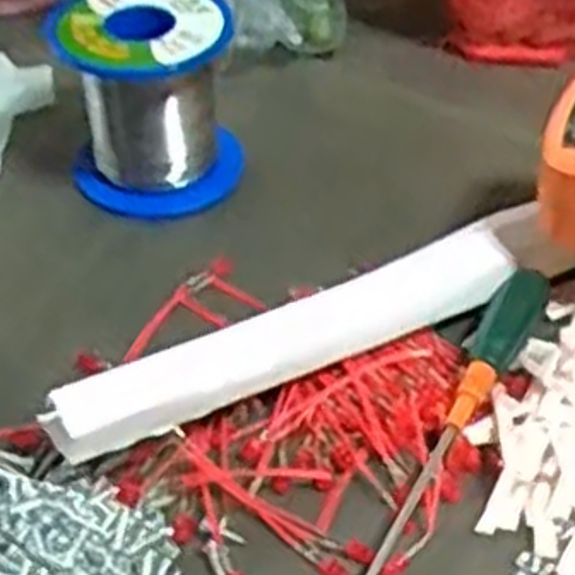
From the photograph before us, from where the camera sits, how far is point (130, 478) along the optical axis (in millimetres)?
353

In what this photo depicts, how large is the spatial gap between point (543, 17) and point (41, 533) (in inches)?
13.19

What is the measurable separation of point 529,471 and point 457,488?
0.075ft

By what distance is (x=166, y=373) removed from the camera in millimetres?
348

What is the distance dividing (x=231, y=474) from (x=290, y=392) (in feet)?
0.112

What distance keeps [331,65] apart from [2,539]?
0.964 feet

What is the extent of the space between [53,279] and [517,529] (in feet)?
0.602

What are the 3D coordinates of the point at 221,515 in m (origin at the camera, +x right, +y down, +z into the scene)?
(-0.020, 0.068, 0.347)

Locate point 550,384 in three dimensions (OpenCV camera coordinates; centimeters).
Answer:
(8.6, 3.2, 38.1)

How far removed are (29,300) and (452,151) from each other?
7.73 inches

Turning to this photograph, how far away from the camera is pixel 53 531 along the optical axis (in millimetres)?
331

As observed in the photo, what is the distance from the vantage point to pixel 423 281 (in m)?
0.394

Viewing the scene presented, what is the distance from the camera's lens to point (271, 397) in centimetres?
37.1

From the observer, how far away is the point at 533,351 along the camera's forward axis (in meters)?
0.392

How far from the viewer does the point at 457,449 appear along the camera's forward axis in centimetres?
36.0

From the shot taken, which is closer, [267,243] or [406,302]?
[406,302]

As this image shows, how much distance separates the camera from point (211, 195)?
0.470 metres

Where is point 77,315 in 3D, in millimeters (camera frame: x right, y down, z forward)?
(-72, 10, 414)

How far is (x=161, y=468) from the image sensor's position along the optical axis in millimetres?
357
